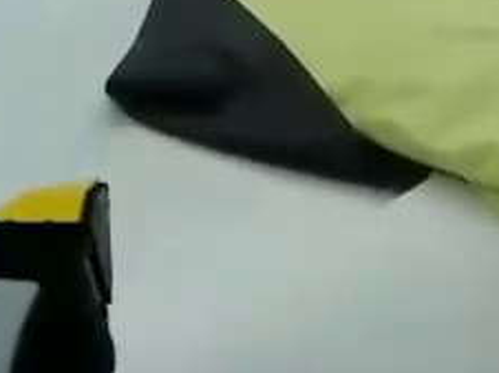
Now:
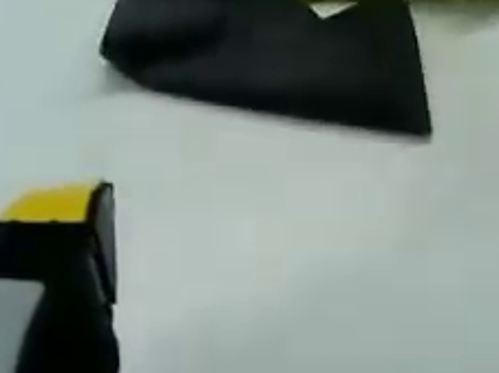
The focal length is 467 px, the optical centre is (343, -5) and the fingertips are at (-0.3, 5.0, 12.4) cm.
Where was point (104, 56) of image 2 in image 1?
[111, 96]
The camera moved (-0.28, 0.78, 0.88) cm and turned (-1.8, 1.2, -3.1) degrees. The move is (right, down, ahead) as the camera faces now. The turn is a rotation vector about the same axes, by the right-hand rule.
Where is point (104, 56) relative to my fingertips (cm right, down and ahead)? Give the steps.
Same point in image 1: (111, 96)
Lens distortion: too large to triangulate
Depth ≈ 22.8 cm
Right of the camera ≈ -12.9 cm
Down from the camera ≈ 3.3 cm
Offset = (right, down, depth) - fingertips = (-12.9, 3.3, 22.8) - (-0.3, 5.0, 12.4) = (-12.6, -1.7, 10.4) cm
Would closing now pinch that exact spot? no
